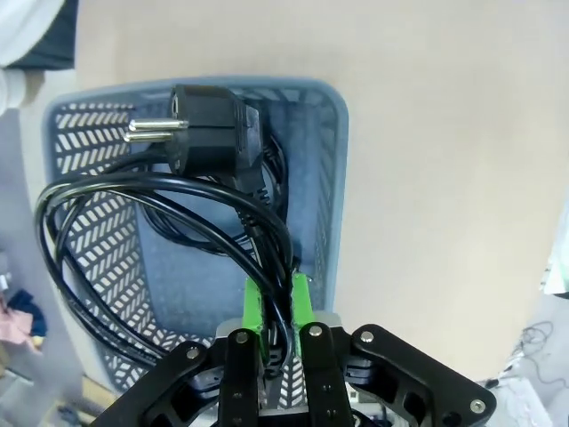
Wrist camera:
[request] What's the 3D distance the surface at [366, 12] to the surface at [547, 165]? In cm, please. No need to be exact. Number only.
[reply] 26
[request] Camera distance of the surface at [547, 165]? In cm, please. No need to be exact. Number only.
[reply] 28
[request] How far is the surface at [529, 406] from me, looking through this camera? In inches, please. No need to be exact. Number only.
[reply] 50
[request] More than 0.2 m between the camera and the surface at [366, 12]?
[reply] Yes.
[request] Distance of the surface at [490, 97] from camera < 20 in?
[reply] Yes.
